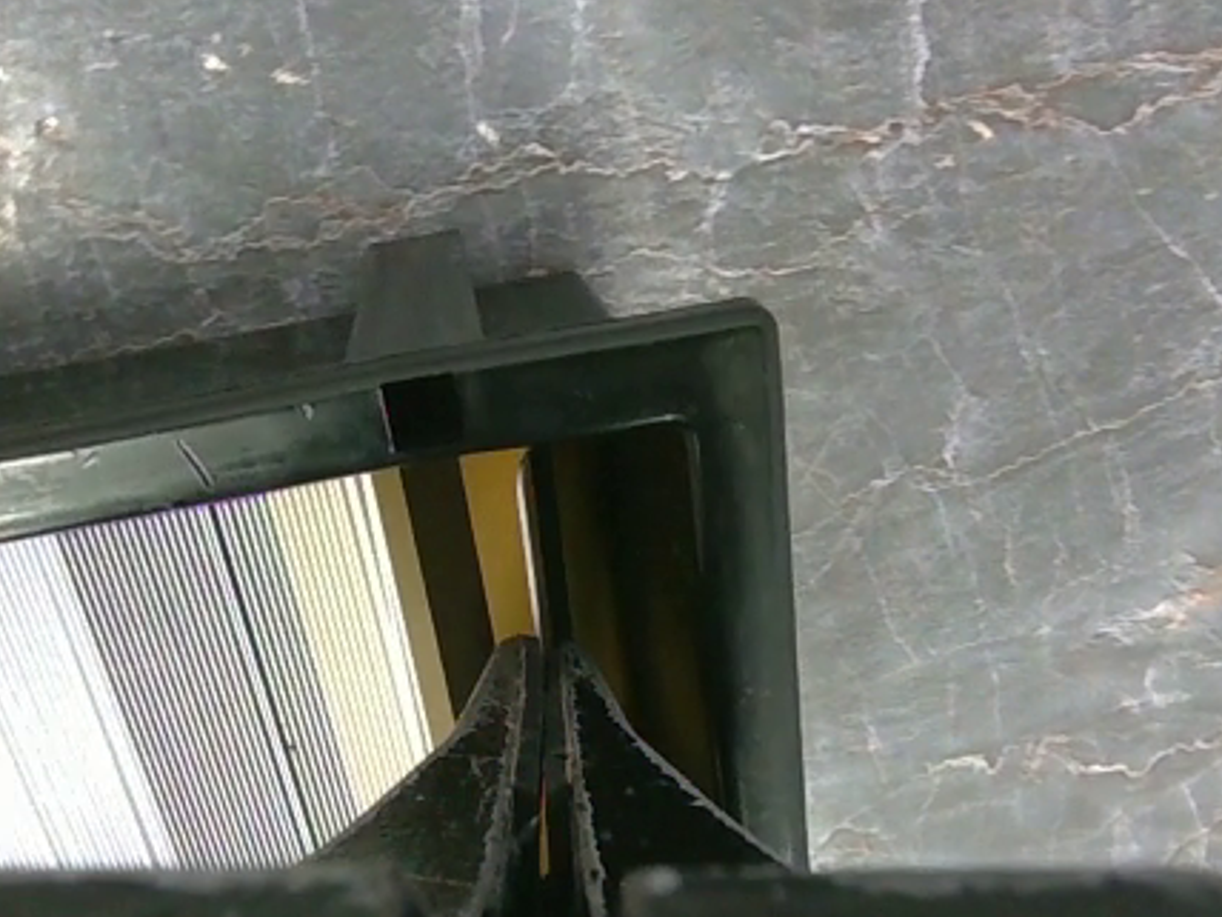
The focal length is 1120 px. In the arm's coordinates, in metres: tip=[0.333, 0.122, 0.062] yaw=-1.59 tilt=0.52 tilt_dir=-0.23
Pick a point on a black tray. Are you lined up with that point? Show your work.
Black tray: at (752, 589)
Going straight down, the gripper lands at: (507, 524)
Gap right in the picture ≈ 0.020 m
Gap up in the picture ≈ 0.020 m, after correcting for the viewing angle (in raw pixels, the point is below the landing spot)
Picture right, in the arm's axes = (cos(yaw), sin(yaw)) = (cos(-1.59), sin(-1.59)) = (-0.019, -1.000)
Picture up, in the arm's axes = (-sin(yaw), cos(yaw)) = (1.000, -0.019)
Move = gap right · picture right + gap up · picture up = 0.020 · (-0.019, -1.000) + 0.020 · (1.000, -0.019) = (0.020, -0.020) m
Target = tip + move = (0.333, 0.122) + (0.020, -0.020) = (0.353, 0.102) m
Distance to move = √(0.020² + (-0.020)²) = 0.028 m
Lined up (within 0.02 m)? 0.028 ≥ 0.02, so no
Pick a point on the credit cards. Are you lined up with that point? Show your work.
Credit cards: at (164, 675)
Going straight down, the gripper lands at: (507, 524)
Gap right in the picture ≈ -0.050 m
Gap up in the picture ≈ 0.000 m
Picture right, in the arm's axes = (cos(yaw), sin(yaw)) = (cos(-1.59), sin(-1.59)) = (-0.019, -1.000)
Picture up, in the arm's axes = (-sin(yaw), cos(yaw)) = (1.000, -0.019)
Move = gap right · picture right + gap up · picture up = -0.050 · (-0.019, -1.000) + 0.000 · (1.000, -0.019) = (0.001, 0.050) m
Target = tip + move = (0.333, 0.122) + (0.001, 0.050) = (0.334, 0.172) m
Distance to move = √(0.001² + 0.050²) = 0.050 m
Lined up (within 0.02 m)? 0.050 ≥ 0.02, so no
